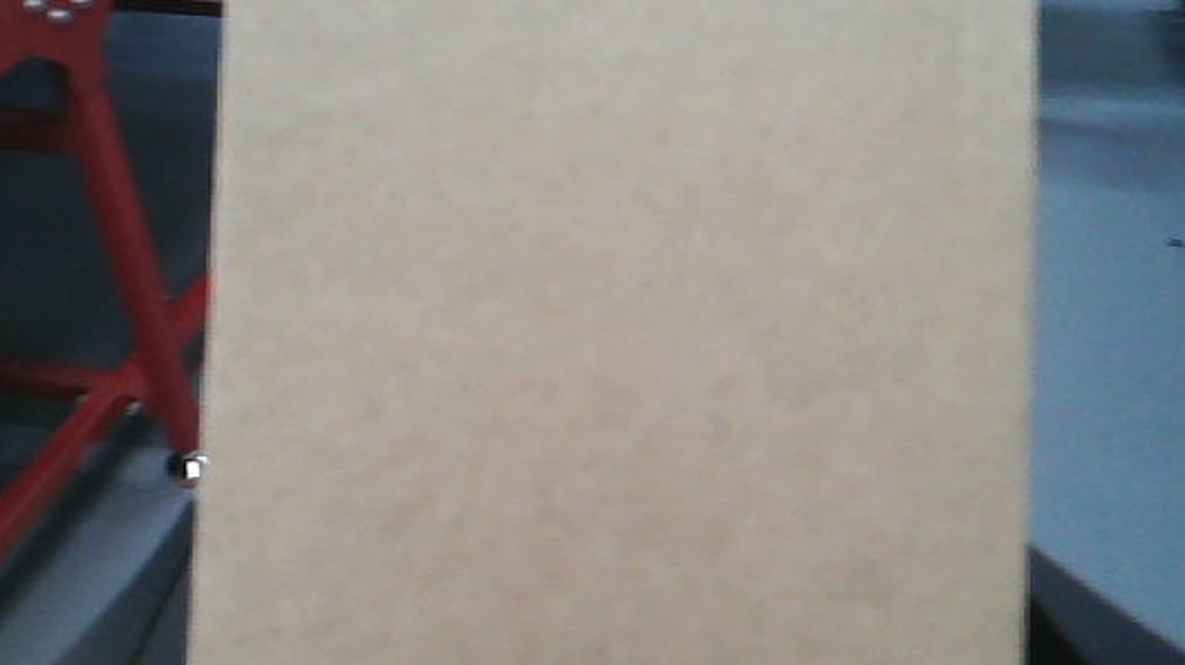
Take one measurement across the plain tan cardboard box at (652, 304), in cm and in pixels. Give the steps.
Physical span ≈ 5.3 cm
Edge pixels: (211, 304), (1029, 304)
Apparent span = 1029 − 211 = 818 px
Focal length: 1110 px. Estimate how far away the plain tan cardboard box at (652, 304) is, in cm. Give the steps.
Distance from the camera = focal length × physical span / apparent span = 1110 × 5.3 / 818 = 7.2 cm
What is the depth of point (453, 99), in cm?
6.9
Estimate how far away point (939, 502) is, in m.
0.070
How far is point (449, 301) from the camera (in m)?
0.069
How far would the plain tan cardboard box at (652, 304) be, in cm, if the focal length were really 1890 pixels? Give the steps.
Distance from the camera = focal length × physical span / apparent span = 1890 × 5.3 / 818 = 12.2 cm
